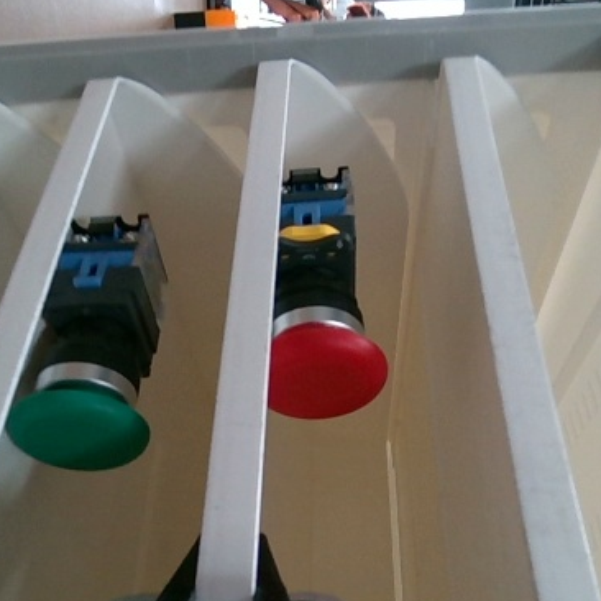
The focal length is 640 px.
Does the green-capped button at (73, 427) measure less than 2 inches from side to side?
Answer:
Yes
